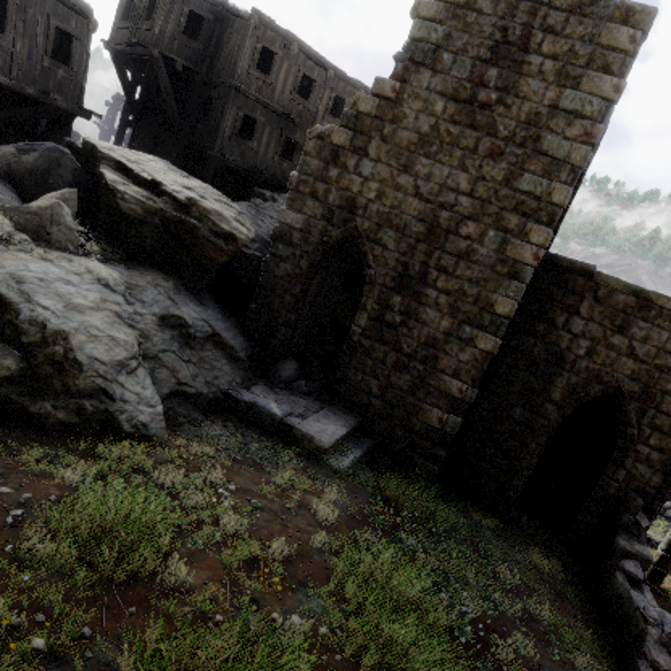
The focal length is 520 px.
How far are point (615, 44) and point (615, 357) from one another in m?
6.24

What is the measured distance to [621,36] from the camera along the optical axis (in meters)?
10.2

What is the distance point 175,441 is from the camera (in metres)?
8.72

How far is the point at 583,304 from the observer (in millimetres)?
11717

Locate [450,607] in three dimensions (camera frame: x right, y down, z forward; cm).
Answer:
(175, 413, 741)

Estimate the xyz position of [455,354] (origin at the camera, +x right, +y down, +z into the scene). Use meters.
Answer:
(2.75, 0.46, 11.69)

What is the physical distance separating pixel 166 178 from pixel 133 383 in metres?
7.16

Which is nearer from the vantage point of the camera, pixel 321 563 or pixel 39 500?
pixel 39 500

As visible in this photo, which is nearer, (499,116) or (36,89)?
(499,116)

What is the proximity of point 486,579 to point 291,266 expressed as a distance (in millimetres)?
8257

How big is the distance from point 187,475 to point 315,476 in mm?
2554

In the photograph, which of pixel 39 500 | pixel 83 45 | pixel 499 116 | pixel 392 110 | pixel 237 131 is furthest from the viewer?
pixel 237 131

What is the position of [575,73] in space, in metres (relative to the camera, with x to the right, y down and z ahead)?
(4.74, -5.11, 10.56)

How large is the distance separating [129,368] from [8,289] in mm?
2061

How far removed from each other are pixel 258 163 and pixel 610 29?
16.8 m

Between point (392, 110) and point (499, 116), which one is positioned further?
point (392, 110)

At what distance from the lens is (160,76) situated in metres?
22.8

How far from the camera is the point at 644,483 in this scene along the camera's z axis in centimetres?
1143

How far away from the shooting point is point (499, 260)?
11.2 m

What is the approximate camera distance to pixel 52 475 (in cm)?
641

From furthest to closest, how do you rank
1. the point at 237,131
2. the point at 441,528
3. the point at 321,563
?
the point at 237,131, the point at 441,528, the point at 321,563

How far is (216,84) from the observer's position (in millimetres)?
22975

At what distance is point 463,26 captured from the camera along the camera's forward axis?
1126cm
